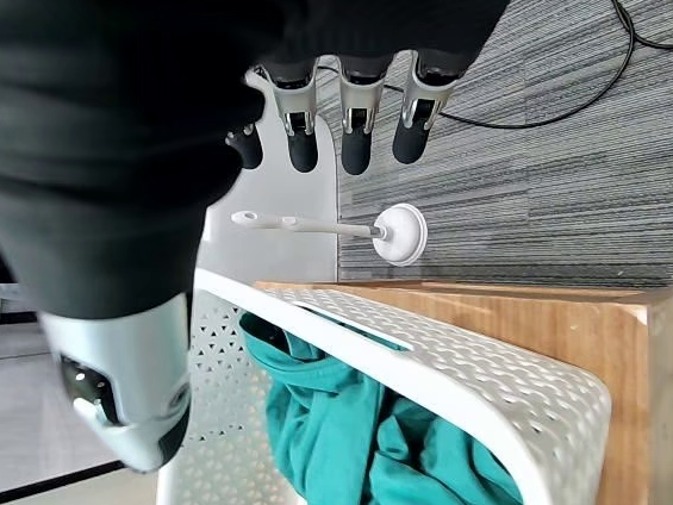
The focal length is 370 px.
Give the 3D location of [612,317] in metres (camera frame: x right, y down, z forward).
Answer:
(0.135, 0.032, 0.189)

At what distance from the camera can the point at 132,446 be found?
7.4cm

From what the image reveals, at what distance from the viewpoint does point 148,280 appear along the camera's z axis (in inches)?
2.40

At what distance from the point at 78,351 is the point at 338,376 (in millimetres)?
211

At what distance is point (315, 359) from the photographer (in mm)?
274

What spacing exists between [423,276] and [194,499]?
61.9cm

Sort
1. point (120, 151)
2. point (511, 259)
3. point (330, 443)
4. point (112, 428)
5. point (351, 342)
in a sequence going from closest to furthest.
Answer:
point (120, 151), point (112, 428), point (351, 342), point (330, 443), point (511, 259)

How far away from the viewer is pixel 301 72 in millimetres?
123

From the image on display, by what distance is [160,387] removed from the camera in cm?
7.2

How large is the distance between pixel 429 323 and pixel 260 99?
0.201 meters

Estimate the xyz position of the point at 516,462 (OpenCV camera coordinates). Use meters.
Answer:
(0.050, 0.059, 0.107)

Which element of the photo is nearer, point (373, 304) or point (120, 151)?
point (120, 151)

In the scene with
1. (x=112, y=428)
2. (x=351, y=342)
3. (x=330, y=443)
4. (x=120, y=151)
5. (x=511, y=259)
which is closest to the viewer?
(x=120, y=151)

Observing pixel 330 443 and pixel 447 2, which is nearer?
pixel 447 2

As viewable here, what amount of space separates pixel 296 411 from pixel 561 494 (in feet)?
0.714

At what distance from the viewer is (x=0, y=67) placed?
4.1 cm

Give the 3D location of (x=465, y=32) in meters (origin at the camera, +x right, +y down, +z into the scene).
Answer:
(0.026, -0.044, 0.078)

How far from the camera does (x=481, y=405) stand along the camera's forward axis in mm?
118

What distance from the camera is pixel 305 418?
287 millimetres

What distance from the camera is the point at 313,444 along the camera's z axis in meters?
0.267

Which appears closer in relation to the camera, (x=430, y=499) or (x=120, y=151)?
(x=120, y=151)

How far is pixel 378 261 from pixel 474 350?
2.335 feet
